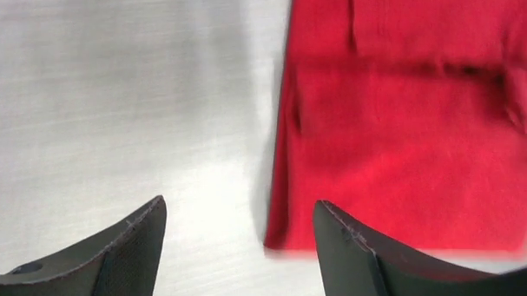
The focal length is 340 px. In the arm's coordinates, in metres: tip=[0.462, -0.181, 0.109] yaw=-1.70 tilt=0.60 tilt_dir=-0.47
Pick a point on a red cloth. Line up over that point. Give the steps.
Red cloth: at (404, 96)
Spot straight below the gripper: (213, 148)
Offset right in the picture ≈ 0.141 m
Offset up in the picture ≈ 0.033 m
Picture right, in the arm's axes = (cos(yaw), sin(yaw)) = (cos(-1.70), sin(-1.70)) = (-0.129, -0.992)
Picture up, in the arm's axes = (-sin(yaw), cos(yaw)) = (0.992, -0.129)
Move = offset right × picture right + offset up × picture up = 0.141 × (-0.129, -0.992) + 0.033 × (0.992, -0.129) = (0.015, -0.144) m
Goal = tip + move = (0.462, -0.181) + (0.015, -0.144) = (0.477, -0.325) m
Distance to move = √(0.015² + (-0.144)²) = 0.145 m
Already lined up (within 0.02 m)? 0.145 ≥ 0.02, so no
